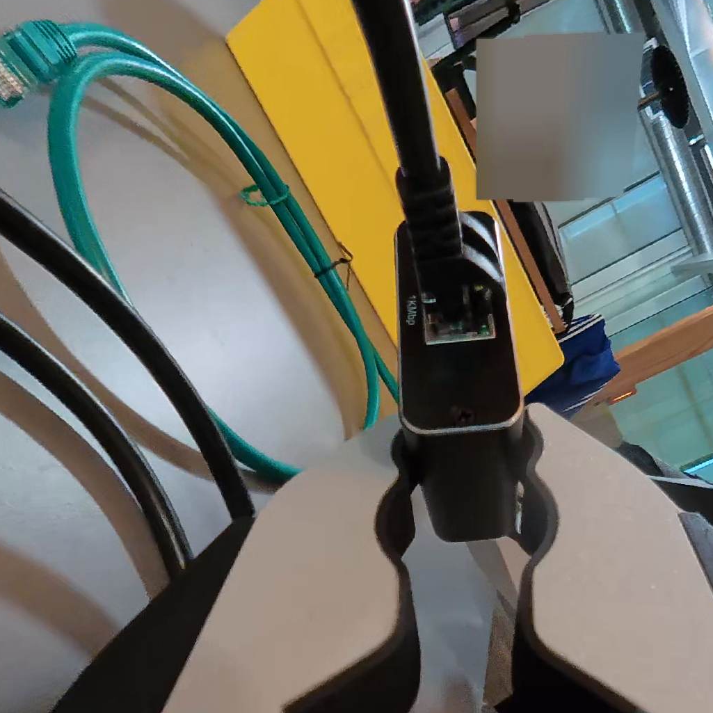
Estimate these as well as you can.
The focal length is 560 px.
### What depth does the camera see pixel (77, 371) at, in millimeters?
I'd estimate 151mm.

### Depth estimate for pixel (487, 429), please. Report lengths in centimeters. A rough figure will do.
Maybe 10cm.

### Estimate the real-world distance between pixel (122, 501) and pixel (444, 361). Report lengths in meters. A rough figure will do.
The distance is about 0.08m.

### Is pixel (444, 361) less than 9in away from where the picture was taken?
Yes

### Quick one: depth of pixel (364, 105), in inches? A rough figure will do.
15in.

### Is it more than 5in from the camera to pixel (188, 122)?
Yes

